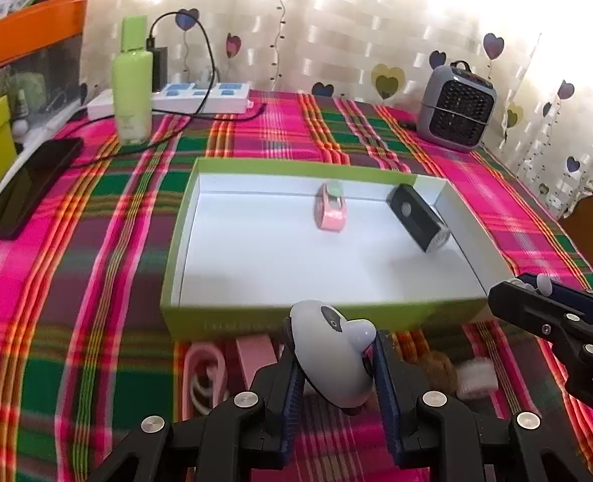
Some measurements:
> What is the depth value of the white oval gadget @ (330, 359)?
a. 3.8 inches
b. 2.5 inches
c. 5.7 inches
a
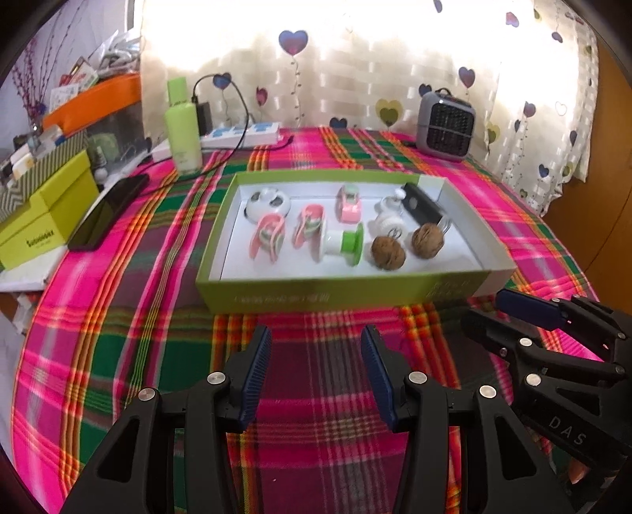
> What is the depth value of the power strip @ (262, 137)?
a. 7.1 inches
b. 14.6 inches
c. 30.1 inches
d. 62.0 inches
b
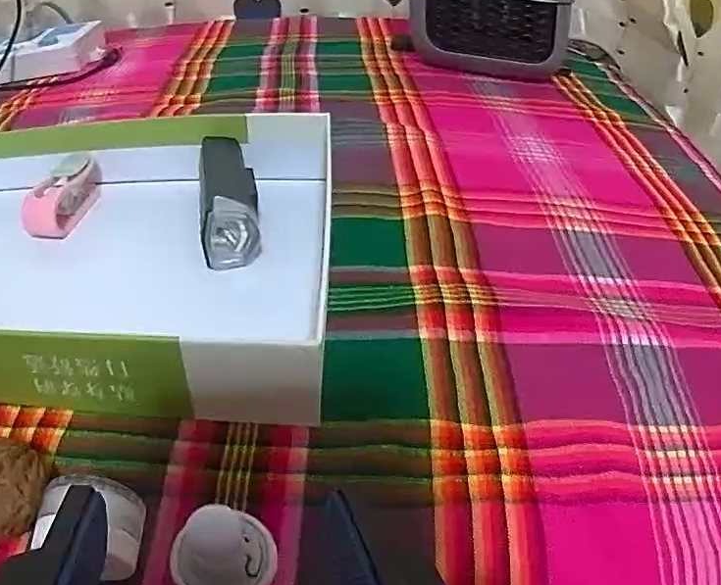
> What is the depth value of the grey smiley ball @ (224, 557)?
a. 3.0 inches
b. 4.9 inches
b
